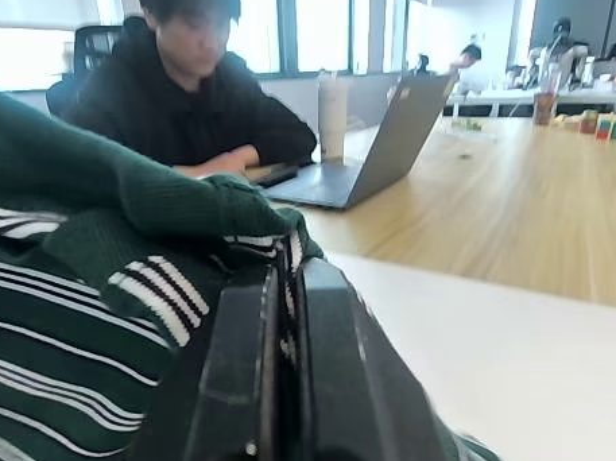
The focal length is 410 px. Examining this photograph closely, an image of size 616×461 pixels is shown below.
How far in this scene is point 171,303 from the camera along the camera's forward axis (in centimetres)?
8.2

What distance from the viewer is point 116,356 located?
0.115 m

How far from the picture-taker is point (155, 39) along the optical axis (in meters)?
0.953

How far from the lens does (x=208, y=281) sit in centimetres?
8.7

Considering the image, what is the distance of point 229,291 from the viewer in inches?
2.98

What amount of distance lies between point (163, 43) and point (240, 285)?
99.5cm

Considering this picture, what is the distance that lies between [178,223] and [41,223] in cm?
3.7

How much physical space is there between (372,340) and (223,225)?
0.042 metres

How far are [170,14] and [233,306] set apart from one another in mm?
980

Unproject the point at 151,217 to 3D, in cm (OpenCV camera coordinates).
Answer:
(-3.4, -0.3, 8.8)

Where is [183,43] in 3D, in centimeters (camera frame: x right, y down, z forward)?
(-27.2, -40.6, 90.7)

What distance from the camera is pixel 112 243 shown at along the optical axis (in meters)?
0.086

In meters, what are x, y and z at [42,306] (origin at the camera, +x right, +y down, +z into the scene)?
(-0.079, 0.022, 0.115)

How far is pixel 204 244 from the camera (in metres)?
0.090

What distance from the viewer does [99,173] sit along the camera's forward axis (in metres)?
0.091

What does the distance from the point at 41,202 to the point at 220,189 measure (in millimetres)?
44

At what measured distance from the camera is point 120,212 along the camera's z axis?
0.299 ft

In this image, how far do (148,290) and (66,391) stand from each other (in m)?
0.074
